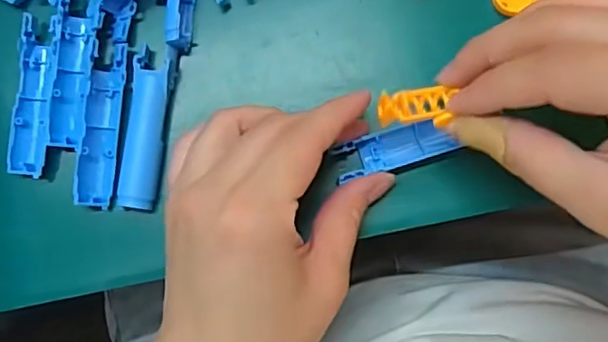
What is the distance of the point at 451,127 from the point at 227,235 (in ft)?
0.323

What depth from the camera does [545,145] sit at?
21.4 cm

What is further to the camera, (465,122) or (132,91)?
(132,91)

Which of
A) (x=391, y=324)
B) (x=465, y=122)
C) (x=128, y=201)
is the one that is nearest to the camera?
(x=465, y=122)

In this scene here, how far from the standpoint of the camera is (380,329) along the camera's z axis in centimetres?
32.8

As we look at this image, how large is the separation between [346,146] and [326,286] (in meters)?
0.066

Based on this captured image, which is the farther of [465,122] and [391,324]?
[391,324]

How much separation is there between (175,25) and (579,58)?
0.168m

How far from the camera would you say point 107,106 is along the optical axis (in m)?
0.269

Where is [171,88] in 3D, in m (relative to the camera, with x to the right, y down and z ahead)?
(-0.065, -0.040, 0.273)

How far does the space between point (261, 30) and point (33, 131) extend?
0.122 m

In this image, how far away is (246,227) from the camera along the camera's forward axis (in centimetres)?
20.6

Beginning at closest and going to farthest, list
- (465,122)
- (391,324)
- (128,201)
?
(465,122), (128,201), (391,324)

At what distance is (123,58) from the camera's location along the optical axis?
272mm

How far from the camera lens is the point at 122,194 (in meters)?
0.265

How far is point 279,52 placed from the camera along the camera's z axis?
0.276m

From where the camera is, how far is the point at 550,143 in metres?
0.214

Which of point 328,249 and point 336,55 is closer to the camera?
point 328,249

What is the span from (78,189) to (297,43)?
0.408 ft

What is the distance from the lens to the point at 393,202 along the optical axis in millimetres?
276

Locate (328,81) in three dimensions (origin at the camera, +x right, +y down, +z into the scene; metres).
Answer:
(0.011, -0.043, 0.278)

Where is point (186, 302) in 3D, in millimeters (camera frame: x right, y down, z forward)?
(-46, 51, 223)
